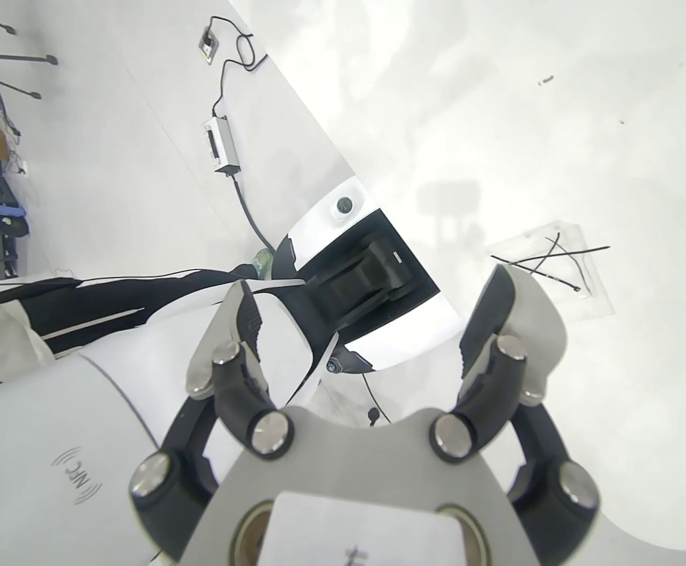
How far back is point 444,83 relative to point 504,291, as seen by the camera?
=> 17.8 cm
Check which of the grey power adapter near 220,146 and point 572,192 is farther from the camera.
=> the grey power adapter near 220,146
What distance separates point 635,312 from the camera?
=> 24.3 cm
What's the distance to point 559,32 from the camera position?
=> 22.1 cm
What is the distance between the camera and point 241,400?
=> 6.8 cm
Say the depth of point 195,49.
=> 127.4 cm
